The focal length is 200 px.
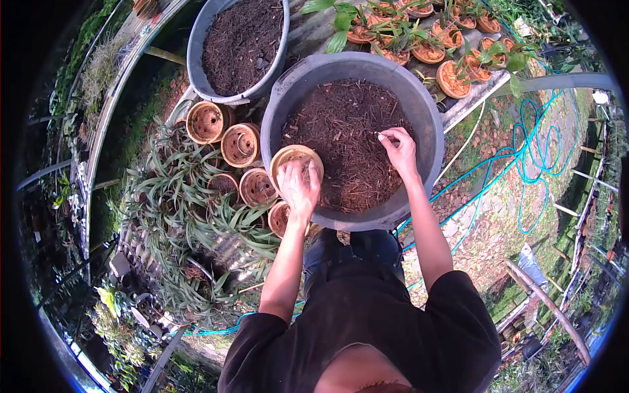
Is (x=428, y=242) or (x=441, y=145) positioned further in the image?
(x=441, y=145)

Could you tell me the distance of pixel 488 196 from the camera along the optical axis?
128.4 cm

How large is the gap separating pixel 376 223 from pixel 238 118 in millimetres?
669

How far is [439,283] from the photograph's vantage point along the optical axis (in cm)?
31.6

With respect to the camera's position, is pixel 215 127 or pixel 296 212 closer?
pixel 296 212

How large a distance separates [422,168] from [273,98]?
49.9 centimetres

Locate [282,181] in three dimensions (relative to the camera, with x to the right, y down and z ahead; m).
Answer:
(-0.103, -0.047, 0.468)

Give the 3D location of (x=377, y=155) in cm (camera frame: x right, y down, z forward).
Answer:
(14.7, -13.4, 56.4)

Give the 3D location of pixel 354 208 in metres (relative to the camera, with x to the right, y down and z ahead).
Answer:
(0.091, 0.024, 0.651)

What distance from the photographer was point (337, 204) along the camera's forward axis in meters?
0.646

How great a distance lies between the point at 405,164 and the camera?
17.15 inches

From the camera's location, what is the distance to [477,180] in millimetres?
1265

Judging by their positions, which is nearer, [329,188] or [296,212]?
[296,212]

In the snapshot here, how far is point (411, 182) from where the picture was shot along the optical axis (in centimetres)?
43.7

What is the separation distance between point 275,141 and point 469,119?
1436 millimetres

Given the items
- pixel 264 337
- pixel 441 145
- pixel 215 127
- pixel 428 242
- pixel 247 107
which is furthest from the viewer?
pixel 247 107

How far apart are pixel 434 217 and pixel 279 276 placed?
0.379 meters

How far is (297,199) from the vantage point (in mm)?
457

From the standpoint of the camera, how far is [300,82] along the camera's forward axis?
0.522 metres

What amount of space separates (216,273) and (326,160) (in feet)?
2.741

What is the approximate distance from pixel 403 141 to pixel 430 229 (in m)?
0.216

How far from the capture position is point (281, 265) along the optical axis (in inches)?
17.41

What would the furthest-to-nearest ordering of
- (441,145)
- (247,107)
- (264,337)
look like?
(247,107) > (441,145) > (264,337)
